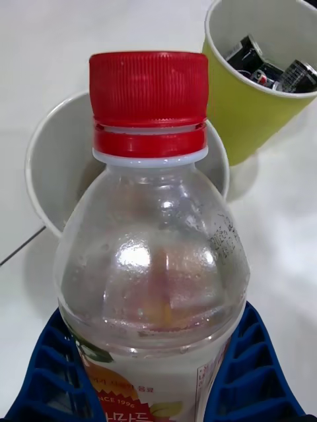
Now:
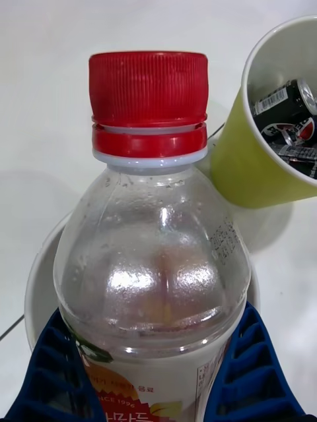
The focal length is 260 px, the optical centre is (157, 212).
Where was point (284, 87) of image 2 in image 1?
[239, 41]
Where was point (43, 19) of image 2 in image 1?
[39, 14]
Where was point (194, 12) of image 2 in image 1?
[167, 18]
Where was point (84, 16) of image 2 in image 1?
[74, 14]
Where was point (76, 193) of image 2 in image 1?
hidden
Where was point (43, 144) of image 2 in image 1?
[34, 109]
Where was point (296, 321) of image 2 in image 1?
[270, 262]
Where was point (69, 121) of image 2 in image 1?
[59, 92]
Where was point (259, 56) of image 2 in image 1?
[217, 11]
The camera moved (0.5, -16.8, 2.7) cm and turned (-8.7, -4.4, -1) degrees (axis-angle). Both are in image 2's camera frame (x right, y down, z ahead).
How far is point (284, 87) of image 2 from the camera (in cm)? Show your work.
Match in image 1: (239, 41)
Lens distortion: small
Corrected for the turn = (239, 41) rotated by (8.7, 4.4, 1) degrees = (278, -27)
Shift in y = -27 - 87 = -114 px
Pixels from centre = -27 - 212 = -239 px
Depth = (focal length * move down - pixels from centre * move ahead) / shift = (260 * (-16.8) - (-239) * 2.7) / (-114) = (-4368 - (-645.3)) / (-114) = -3722.7 / (-114) = 32.7 cm
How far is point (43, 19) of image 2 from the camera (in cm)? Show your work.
Match in image 1: (39, 14)
Lens distortion: small
Corrected for the turn = (39, 14) rotated by (8.7, 4.4, 1) degrees = (52, -51)
Shift in y = -51 - 19 = -70 px
Pixels from centre = -51 - 212 = -263 px
Depth = (focal length * move down - pixels from centre * move ahead) / shift = (260 * (-16.8) - (-263) * 2.7) / (-70) = (-4368 - (-710.1)) / (-70) = -3657.9 / (-70) = 52.3 cm
